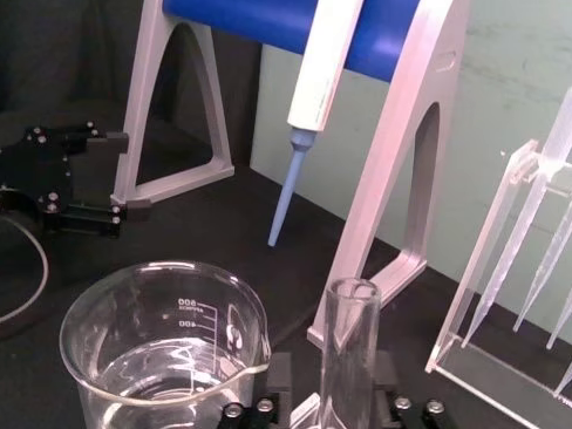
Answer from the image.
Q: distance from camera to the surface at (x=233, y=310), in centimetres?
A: I'd say 26.2 centimetres.
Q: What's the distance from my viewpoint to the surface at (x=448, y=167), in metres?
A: Roughly 0.772 metres.
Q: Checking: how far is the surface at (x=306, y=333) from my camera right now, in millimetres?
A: Somewhere near 404 millimetres.
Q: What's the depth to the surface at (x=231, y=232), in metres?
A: 0.518 metres or so.
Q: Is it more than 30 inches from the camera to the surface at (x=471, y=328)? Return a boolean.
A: False
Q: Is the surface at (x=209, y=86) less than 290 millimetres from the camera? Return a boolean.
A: False
